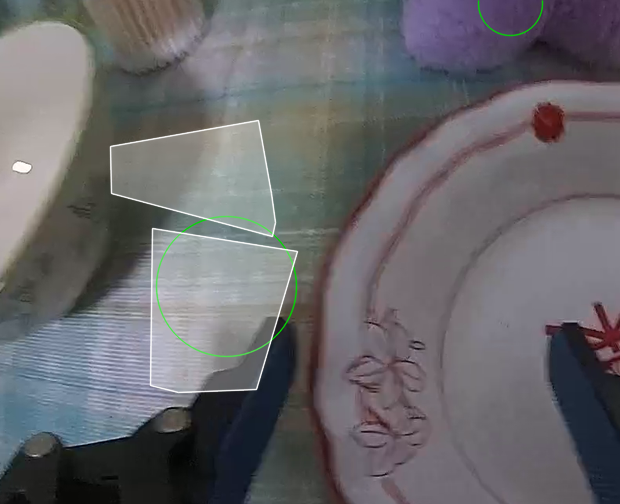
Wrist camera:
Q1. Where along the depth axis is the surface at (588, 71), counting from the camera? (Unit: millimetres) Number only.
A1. 170

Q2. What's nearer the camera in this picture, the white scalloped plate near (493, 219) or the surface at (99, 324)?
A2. white scalloped plate near (493, 219)

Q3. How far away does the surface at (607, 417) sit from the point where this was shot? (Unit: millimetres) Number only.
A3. 72

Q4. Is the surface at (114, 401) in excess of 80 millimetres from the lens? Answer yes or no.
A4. Yes.

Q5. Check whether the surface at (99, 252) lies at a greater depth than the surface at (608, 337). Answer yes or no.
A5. Yes.

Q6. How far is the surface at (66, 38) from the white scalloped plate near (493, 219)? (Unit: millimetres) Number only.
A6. 159

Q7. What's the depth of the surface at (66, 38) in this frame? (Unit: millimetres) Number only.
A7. 143

